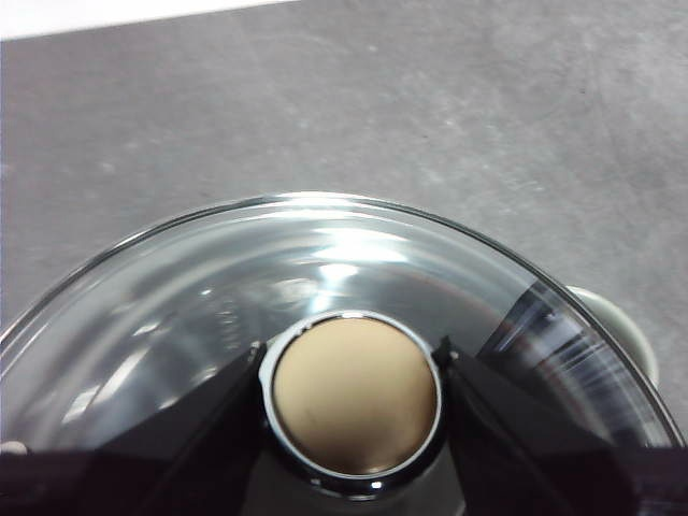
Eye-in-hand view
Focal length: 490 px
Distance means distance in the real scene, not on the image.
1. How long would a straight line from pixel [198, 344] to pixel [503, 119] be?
I get 42.4 cm.
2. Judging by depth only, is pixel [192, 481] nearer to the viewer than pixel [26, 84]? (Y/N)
Y
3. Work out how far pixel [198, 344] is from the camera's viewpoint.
I'd say 20.1 cm.
